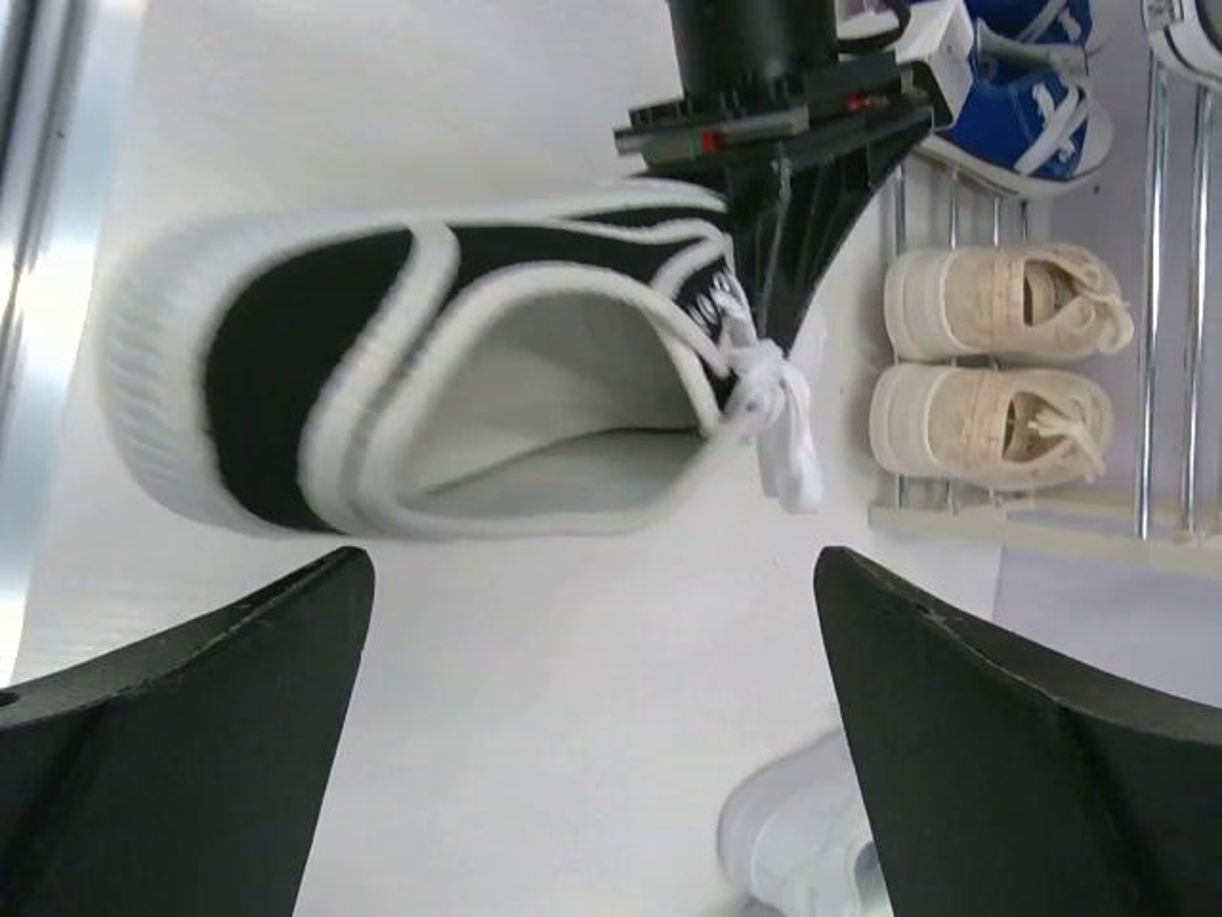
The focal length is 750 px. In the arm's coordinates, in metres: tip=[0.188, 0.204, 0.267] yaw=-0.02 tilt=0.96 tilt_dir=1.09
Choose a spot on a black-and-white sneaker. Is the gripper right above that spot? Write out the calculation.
Black-and-white sneaker: pixel (537, 367)
Spot straight below the gripper: (311, 479)
Gap right in the picture ≈ 0.015 m
Gap up in the picture ≈ 0.042 m
Picture right, in the arm's axes = (cos(yaw), sin(yaw)) = (cos(-0.02), sin(-0.02)) = (1.000, -0.020)
Picture up, in the arm's axes = (-sin(yaw), cos(yaw)) = (0.020, 1.000)
Move = gap right * picture right + gap up * picture up = 0.015 * (1.000, -0.020) + 0.042 * (0.020, 1.000) = (0.016, 0.042) m
Goal = tip + move = (0.188, 0.204) + (0.016, 0.042) = (0.204, 0.246) m
Length of the move = sqrt(0.016^2 + 0.042^2) = 0.045 m
Lined up (within 0.02 m)? 0.045 >= 0.02, so no
